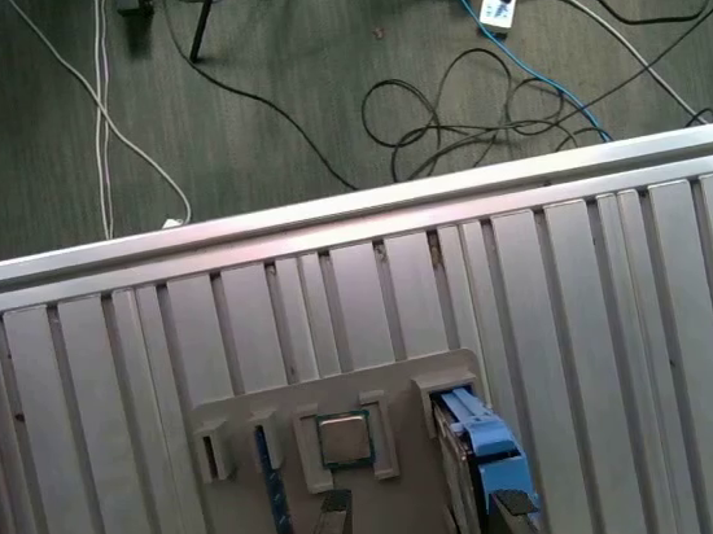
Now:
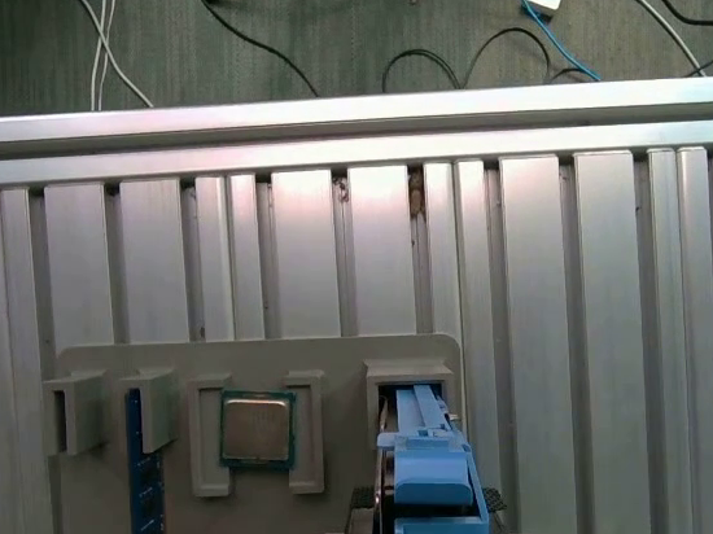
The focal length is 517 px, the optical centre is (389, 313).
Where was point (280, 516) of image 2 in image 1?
[370, 495]
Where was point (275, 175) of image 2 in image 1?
[332, 251]
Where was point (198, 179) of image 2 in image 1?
[277, 261]
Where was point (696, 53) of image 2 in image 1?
[642, 52]
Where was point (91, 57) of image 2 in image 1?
[92, 126]
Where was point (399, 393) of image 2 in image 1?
[445, 396]
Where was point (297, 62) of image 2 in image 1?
[281, 106]
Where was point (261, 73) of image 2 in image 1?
[249, 119]
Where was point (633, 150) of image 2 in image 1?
[585, 199]
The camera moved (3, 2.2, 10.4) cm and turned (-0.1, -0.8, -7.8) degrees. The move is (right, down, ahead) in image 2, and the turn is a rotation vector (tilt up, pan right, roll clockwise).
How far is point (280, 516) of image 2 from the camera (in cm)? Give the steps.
Match in image 1: (370, 495)
Lens distortion: small
Without the rotation = (370, 495) rotated by (0.1, 0.8, 7.8) degrees = (353, 490)
Parallax in x = 353 − 280 = 73 px
Pixels from centre = 353 − 389 = -36 px
Depth = (focal length × move right − pixels from centre × move ahead) ÷ parallax = (517 × 3 − (-36) × 10.4) ÷ 73 = (1551 − (-374.4)) ÷ 73 = 1925.4 ÷ 73 = 26.4 cm
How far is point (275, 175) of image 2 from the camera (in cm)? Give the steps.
Match in image 1: (332, 251)
Lens distortion: small
Without the rotation = (332, 251) rotated by (0.1, 0.8, 7.8) degrees = (348, 244)
Parallax in x = 348 − 275 = 73 px
Pixels from centre = 348 − 389 = -41 px
Depth = (focal length × move right − pixels from centre × move ahead) ÷ parallax = (517 × 3 − (-41) × 10.4) ÷ 73 = (1551 − (-426.4)) ÷ 73 = 1977.4 ÷ 73 = 27.1 cm
